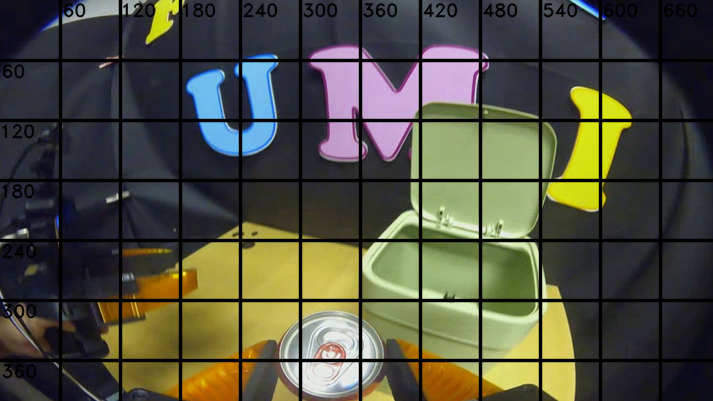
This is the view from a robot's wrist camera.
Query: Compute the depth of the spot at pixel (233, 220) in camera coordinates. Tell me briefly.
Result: It's roughly 36.5 in from the lens.
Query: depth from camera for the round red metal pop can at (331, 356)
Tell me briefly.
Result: That's 4.0 in.
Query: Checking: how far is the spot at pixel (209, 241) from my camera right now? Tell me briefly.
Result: Its depth is about 37.0 in.
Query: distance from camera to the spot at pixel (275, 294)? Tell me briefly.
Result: I'd estimate 22.2 in.
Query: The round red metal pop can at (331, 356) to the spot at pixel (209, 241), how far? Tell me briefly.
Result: roughly 40.6 in
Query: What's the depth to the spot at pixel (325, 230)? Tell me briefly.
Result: 30.9 in from the camera.
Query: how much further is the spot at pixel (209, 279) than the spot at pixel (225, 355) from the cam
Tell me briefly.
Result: It's 9.5 in deeper.
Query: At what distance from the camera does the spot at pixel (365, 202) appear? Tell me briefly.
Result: Looks like 25.4 in.
